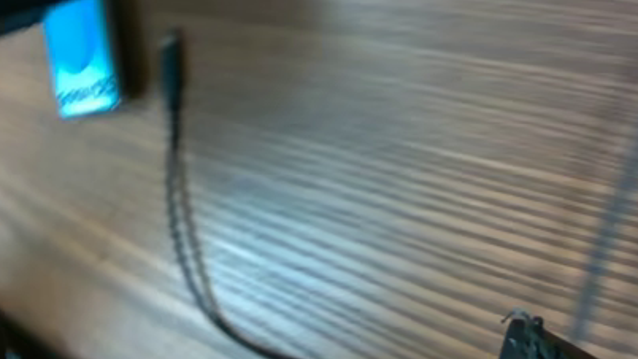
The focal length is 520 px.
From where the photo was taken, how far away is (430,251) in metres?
0.215

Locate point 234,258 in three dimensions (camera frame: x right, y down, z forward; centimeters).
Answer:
(-4.5, 4.1, 27.0)

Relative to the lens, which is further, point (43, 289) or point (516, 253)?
point (43, 289)

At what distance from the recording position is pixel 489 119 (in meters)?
0.192

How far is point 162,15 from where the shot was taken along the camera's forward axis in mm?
256

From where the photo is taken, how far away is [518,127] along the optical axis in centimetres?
18.8

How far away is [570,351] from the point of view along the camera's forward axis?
8.4 centimetres

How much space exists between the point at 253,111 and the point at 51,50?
0.475ft

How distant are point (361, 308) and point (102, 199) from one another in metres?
0.182

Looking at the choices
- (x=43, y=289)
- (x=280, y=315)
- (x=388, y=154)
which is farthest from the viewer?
(x=43, y=289)

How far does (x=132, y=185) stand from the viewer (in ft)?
0.980

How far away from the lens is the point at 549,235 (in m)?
0.192

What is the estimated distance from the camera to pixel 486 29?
0.606 feet

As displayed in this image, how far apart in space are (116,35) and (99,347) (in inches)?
8.85

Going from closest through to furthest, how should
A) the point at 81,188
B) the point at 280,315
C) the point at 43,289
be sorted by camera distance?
the point at 280,315 → the point at 81,188 → the point at 43,289

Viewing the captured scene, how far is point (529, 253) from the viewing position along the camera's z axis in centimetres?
19.7

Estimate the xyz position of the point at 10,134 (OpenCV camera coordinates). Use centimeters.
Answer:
(-23.2, -3.3, 35.8)

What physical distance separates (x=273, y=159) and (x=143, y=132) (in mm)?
90

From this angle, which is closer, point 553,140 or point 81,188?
point 553,140

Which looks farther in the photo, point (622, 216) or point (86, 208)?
point (86, 208)

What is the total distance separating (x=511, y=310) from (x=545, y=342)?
0.123 metres

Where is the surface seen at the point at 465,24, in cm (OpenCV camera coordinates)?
(5.1, -5.5, 18.7)

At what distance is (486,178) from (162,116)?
0.550 ft
